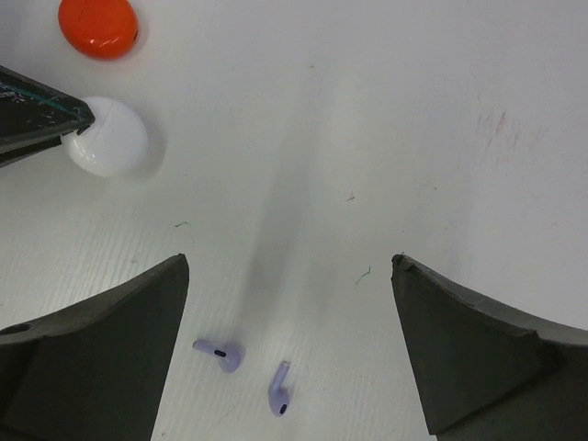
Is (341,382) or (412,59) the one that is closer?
(341,382)

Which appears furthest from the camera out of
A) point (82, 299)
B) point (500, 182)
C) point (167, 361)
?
point (500, 182)

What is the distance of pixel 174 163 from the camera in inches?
9.90

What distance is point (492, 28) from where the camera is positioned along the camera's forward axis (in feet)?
1.04

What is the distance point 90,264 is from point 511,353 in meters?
0.24

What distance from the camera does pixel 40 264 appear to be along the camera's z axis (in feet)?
0.75

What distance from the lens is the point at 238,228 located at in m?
0.25

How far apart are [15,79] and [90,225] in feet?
0.31

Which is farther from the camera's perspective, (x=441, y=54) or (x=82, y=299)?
(x=441, y=54)

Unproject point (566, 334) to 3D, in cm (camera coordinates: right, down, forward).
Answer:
(5.3, 2.2, 7.0)

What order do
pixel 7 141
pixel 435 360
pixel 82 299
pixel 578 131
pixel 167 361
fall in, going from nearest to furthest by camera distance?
1. pixel 435 360
2. pixel 167 361
3. pixel 7 141
4. pixel 82 299
5. pixel 578 131

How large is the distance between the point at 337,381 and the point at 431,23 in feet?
0.99

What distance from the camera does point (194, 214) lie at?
0.819 ft

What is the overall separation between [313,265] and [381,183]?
8.3cm

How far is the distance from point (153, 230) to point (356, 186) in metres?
0.15

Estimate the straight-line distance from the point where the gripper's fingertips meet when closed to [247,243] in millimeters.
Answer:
109

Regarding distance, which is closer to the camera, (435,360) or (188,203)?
(435,360)

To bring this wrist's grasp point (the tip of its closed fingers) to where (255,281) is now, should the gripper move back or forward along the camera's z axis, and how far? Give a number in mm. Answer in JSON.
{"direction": "forward", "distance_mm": 102}

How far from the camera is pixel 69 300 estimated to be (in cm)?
22.9

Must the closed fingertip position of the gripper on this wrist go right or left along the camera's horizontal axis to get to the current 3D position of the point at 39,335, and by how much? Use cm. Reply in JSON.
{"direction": "left", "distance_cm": 4.8}

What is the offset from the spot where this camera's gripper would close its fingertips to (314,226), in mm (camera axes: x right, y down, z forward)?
(17, -13, 114)

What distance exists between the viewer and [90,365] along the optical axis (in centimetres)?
7.8

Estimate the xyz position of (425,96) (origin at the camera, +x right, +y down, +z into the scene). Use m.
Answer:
(0.109, -0.104, 0.295)

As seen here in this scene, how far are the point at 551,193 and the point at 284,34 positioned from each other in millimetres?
261

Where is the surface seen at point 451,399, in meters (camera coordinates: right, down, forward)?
(0.042, 0.048, 0.095)

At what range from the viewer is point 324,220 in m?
0.27

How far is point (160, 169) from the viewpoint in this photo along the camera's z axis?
0.818 feet
